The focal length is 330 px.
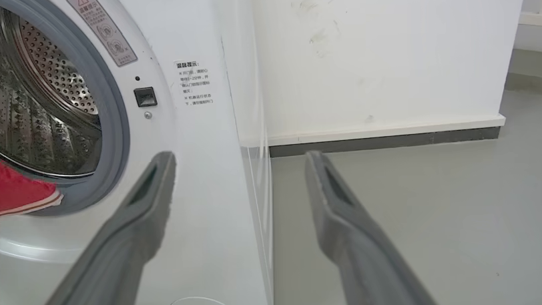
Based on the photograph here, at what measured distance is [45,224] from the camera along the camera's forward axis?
469 mm

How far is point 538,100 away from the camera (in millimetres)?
1189

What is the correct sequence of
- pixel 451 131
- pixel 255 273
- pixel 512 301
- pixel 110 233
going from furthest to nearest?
pixel 451 131 > pixel 512 301 > pixel 255 273 > pixel 110 233

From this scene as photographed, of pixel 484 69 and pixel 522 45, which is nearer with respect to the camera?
pixel 484 69

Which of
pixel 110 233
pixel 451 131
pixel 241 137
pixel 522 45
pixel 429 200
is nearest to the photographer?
pixel 110 233

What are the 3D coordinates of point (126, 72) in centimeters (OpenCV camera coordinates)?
(-15.7, -8.7, 33.9)

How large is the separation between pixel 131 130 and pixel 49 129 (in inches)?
9.84

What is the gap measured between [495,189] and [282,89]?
23.53 inches

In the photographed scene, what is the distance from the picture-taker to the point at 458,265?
699 mm

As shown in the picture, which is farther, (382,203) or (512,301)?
(382,203)

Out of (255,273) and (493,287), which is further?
(493,287)

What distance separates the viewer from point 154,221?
0.084 meters

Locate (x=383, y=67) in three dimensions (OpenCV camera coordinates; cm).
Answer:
(30.2, -23.4, 92.5)

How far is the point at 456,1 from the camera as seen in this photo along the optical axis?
0.835 m

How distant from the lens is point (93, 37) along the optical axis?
1.042 ft

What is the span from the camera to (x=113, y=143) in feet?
1.266

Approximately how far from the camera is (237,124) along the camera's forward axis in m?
0.358

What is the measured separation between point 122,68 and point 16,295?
0.503 meters

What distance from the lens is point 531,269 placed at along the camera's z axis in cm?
67.5

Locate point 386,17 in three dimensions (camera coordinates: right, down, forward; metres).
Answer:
(0.290, -0.344, 0.856)

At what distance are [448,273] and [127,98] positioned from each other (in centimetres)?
67.6

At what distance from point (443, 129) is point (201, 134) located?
0.868 metres

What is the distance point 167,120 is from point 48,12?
0.532 feet
